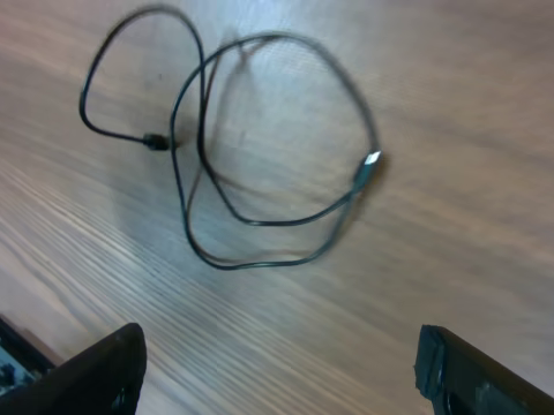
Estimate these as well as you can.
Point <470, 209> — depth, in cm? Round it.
21 centimetres.
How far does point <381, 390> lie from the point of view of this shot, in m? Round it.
0.26 metres.
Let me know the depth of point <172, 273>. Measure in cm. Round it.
34 centimetres.
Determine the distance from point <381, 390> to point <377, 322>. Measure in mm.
52 millimetres.
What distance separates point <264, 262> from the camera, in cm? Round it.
29 centimetres.
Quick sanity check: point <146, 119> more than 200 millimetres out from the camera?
Yep.
